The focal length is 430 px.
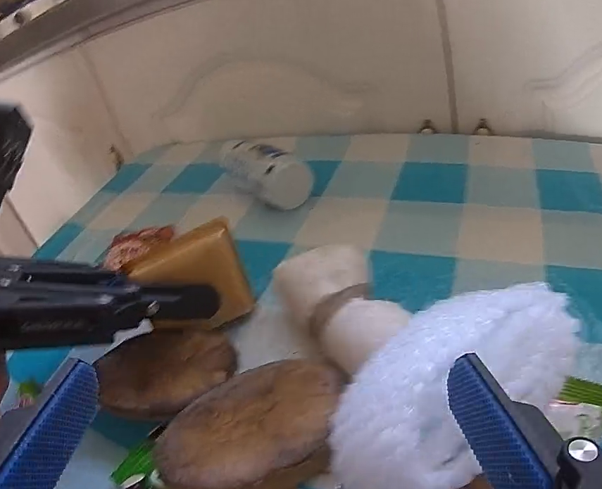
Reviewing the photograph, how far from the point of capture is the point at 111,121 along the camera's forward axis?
0.513 m

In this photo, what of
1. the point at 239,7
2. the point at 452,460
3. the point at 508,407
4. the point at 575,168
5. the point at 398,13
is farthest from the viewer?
the point at 239,7

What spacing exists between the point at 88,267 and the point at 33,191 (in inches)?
23.48

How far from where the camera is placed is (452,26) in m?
0.318

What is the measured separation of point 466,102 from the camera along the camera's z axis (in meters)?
0.360

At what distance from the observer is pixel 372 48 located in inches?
14.02

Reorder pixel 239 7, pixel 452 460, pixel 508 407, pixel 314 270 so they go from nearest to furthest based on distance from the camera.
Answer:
pixel 508 407, pixel 452 460, pixel 314 270, pixel 239 7

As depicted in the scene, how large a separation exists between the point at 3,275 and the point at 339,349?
158mm

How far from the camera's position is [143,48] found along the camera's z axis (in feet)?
1.384

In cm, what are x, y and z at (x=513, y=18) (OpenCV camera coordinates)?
(17.8, -18.5, 29.2)

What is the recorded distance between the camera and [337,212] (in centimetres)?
31.8

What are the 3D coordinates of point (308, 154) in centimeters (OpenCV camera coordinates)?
(0.7, -8.4, 39.8)

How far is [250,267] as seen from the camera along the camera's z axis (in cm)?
29.0

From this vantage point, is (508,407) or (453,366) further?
(453,366)

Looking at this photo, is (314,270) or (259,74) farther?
(259,74)

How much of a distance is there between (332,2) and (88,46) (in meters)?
0.303

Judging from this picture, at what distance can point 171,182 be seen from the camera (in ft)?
1.381

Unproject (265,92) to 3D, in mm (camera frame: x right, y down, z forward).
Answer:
(-35, -154, 421)

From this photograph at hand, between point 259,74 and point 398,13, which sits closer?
point 398,13

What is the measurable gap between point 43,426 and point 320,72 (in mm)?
379

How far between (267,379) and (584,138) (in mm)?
354

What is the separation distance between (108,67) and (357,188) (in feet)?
1.126

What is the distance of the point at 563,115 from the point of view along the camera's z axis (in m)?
0.330
